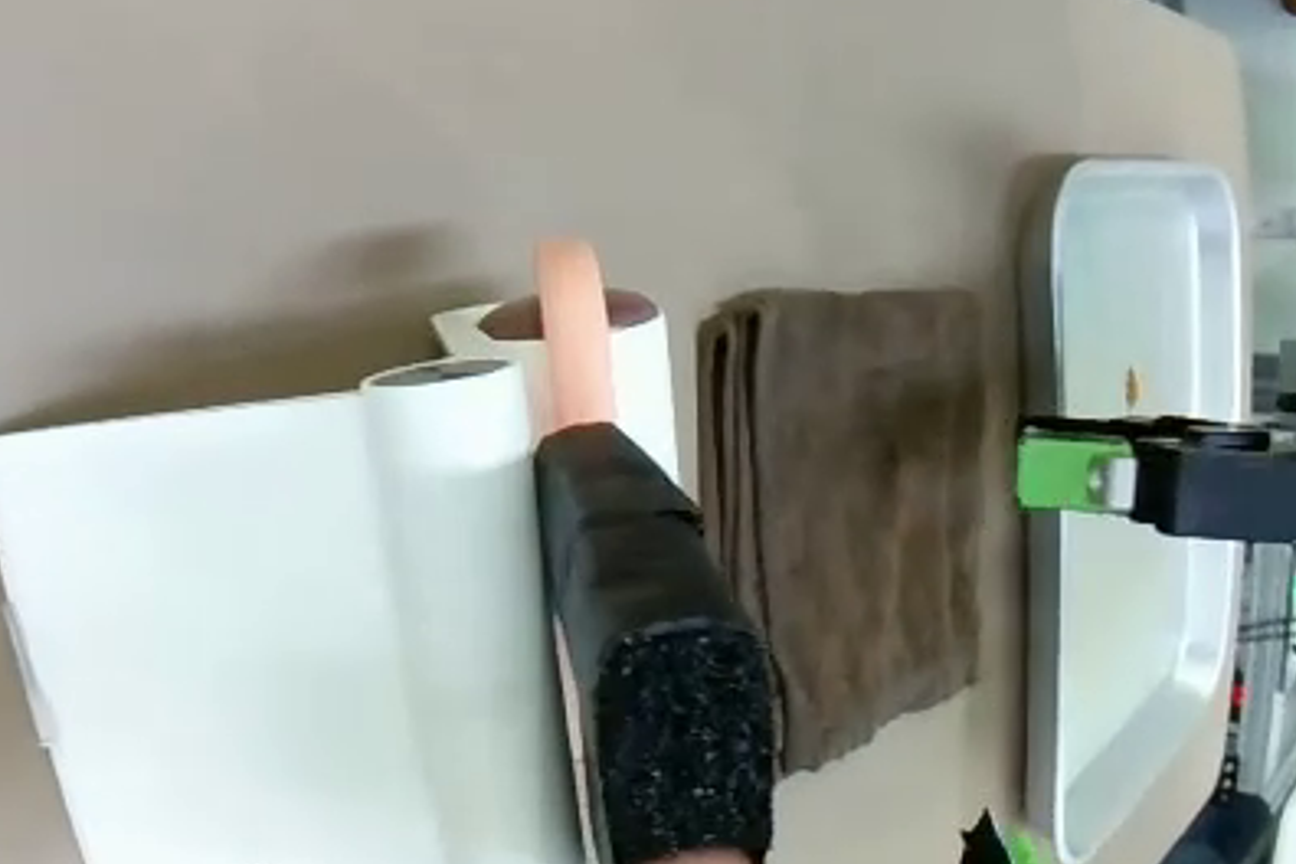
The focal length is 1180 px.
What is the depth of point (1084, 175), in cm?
50.1
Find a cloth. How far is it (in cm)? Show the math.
Pixel: (839, 400)
Opposite edges: (841, 296), (841, 754)
Size in the image = 754 - 296 = 458 px
True size ≈ 16.6 cm
Distance from the camera = focal length * true size / size in the image = 1180 * 16.6 / 458 = 42.8 cm
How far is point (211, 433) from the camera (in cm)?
20.3
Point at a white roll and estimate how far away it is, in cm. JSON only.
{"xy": [446, 423], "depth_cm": 18.2}
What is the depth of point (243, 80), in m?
0.239
